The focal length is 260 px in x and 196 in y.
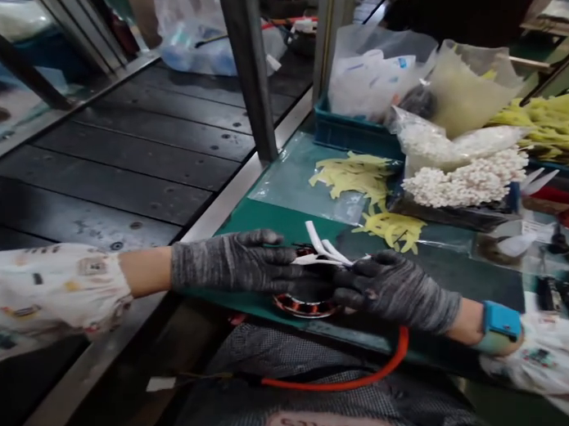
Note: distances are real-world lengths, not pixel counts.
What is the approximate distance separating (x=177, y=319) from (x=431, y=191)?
513 mm

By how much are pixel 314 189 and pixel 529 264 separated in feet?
1.325

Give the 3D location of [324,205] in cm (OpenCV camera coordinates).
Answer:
(7.2, -1.6, 45.4)

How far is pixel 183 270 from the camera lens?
0.833 ft

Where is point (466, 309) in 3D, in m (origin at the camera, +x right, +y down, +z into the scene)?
(0.182, 0.127, 0.221)

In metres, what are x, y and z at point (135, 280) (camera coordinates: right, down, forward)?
(-0.131, 0.081, 0.237)

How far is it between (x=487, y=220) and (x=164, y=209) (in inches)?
21.67

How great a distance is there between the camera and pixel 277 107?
25.41 inches

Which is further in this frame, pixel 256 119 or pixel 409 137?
pixel 256 119

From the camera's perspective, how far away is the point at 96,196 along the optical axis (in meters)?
0.497

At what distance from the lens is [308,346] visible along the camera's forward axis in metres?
0.399

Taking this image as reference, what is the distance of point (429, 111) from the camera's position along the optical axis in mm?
435

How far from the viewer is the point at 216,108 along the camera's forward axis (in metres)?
0.646

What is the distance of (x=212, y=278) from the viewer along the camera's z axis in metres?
0.254

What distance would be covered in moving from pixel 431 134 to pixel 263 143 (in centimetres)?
26.5

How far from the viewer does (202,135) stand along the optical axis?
0.594m

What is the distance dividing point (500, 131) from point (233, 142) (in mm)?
453

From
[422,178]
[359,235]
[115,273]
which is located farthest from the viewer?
[359,235]

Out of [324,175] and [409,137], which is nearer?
[409,137]

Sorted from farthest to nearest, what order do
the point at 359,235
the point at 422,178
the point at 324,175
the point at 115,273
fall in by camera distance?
the point at 324,175 > the point at 359,235 > the point at 422,178 > the point at 115,273

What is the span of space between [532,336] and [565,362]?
3.0cm

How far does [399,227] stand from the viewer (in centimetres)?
42.0
